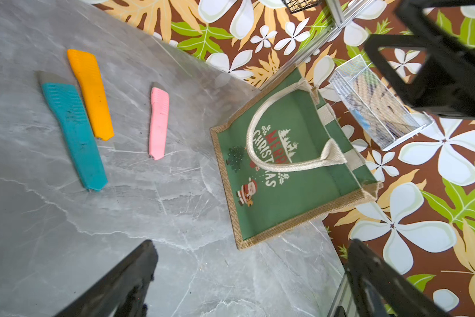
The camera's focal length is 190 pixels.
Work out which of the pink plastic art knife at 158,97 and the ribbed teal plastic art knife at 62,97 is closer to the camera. The ribbed teal plastic art knife.
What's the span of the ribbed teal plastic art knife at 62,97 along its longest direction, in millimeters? 168mm.
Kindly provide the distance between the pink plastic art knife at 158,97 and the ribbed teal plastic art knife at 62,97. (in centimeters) 14.2cm.
